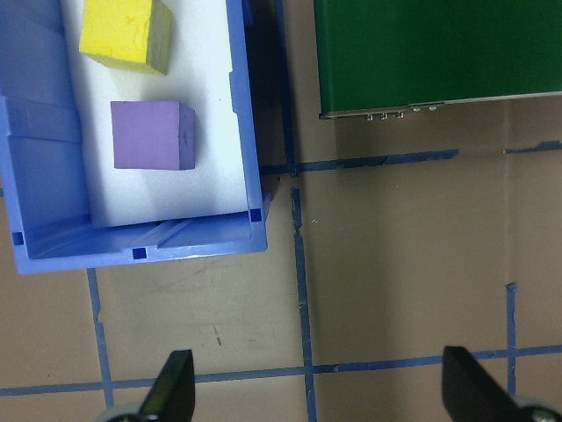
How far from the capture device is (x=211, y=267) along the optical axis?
467mm

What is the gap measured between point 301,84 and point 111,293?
0.321 m

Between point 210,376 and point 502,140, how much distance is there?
0.430m

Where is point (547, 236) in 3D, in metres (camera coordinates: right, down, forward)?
(0.298, 0.028, 0.459)

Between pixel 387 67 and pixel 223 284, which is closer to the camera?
pixel 387 67

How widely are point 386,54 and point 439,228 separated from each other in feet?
0.662

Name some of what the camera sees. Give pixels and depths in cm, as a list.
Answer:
- bin [133, 251]: 32.2 cm
- purple block [151, 134]: 35.6 cm

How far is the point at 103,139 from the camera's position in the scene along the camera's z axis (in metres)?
0.416

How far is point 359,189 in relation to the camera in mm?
454

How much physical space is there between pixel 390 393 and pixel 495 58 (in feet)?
1.248

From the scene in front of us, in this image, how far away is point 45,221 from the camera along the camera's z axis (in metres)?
0.350

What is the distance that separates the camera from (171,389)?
0.379ft

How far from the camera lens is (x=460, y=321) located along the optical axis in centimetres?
47.3

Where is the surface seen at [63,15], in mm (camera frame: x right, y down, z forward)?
(-218, -194, 400)

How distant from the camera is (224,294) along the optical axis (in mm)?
471

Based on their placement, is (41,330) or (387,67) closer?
(387,67)

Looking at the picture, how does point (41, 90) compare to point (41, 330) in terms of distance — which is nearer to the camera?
point (41, 90)

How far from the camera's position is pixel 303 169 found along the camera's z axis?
0.451m
